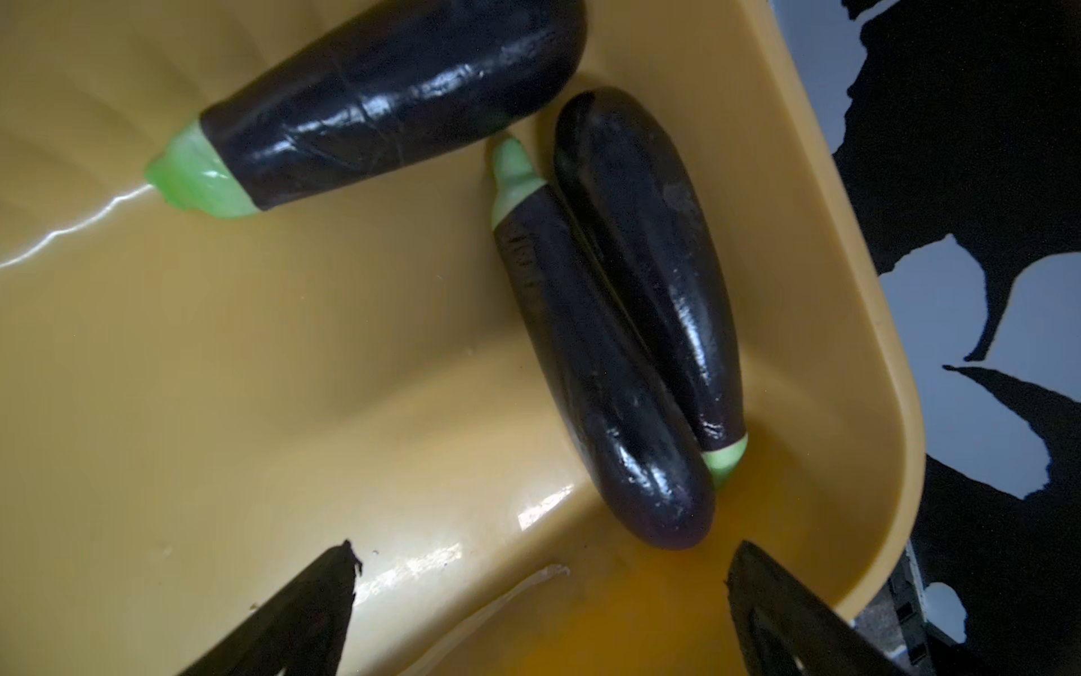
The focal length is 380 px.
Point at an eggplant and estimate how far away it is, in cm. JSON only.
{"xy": [632, 435], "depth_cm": 13.1}
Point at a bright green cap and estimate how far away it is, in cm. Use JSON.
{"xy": [193, 179], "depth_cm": 11.6}
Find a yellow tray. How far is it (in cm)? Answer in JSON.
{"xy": [272, 386], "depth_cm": 14.4}
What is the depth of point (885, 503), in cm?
12.7
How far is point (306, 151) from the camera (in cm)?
11.7
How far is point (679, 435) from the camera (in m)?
0.134
